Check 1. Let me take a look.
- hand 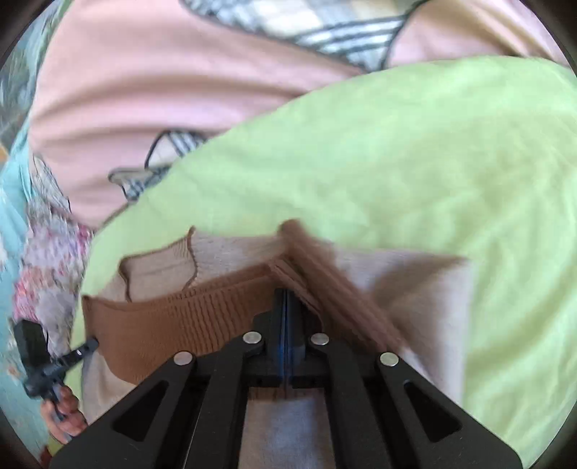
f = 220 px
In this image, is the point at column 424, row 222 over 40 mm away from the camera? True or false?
true
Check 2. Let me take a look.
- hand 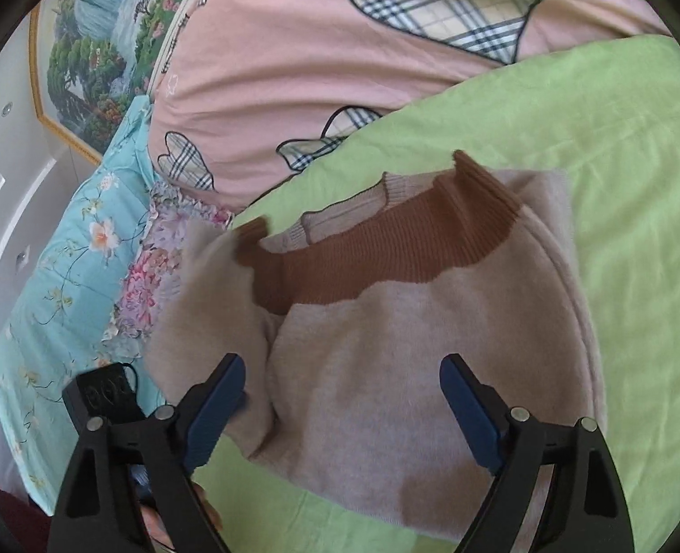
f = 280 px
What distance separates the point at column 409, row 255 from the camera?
223 mm
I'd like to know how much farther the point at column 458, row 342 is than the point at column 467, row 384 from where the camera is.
81 mm
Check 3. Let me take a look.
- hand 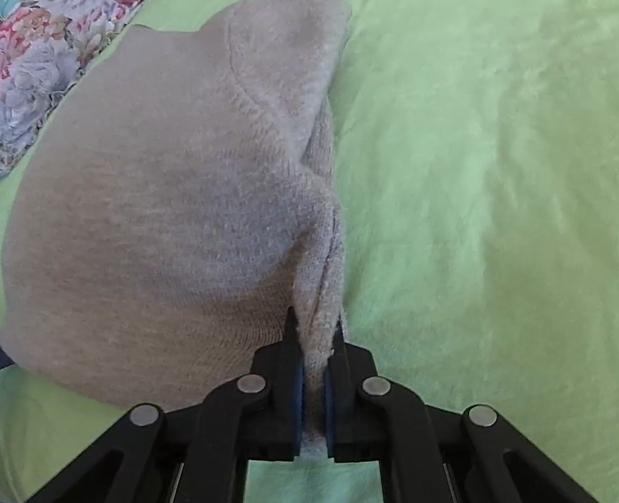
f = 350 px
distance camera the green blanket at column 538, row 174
130 mm
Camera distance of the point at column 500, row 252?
123 mm
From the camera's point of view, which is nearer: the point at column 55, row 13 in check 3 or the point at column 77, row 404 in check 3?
the point at column 77, row 404 in check 3
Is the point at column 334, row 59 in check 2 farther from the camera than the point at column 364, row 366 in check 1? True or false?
true
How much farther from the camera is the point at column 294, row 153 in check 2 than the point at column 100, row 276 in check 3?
298 mm
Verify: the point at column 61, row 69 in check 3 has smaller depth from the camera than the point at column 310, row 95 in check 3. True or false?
false
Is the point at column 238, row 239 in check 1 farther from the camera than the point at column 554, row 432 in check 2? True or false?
true
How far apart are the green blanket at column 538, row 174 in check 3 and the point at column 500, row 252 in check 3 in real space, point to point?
46 mm
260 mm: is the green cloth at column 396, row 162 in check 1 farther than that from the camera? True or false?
false
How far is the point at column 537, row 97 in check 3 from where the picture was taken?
149 mm
